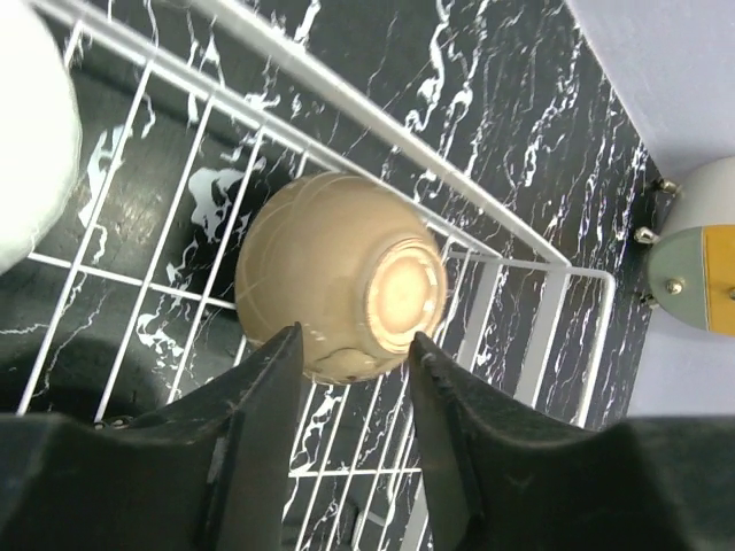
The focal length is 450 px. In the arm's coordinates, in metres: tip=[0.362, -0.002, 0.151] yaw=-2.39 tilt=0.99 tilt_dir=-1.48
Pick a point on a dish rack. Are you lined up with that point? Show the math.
Dish rack: at (87, 22)
Going straight down, the gripper lands at: (245, 302)
Gap right in the image: about -0.053 m
Gap up in the image: about 0.106 m
Image right, in the arm's axes = (cos(yaw), sin(yaw)) = (cos(-2.39), sin(-2.39)) = (-0.731, -0.683)
Image up, in the arm's axes = (-sin(yaw), cos(yaw)) = (0.683, -0.731)
Move = gap right * image right + gap up * image up = -0.053 * (-0.731, -0.683) + 0.106 * (0.683, -0.731) = (0.111, -0.041) m
Target = tip + move = (0.362, -0.002) + (0.111, -0.041) = (0.473, -0.043) m
Length of the move = sqrt(0.111^2 + (-0.041)^2) = 0.118 m
Lined up (within 0.02 m)? 0.118 >= 0.02, so no
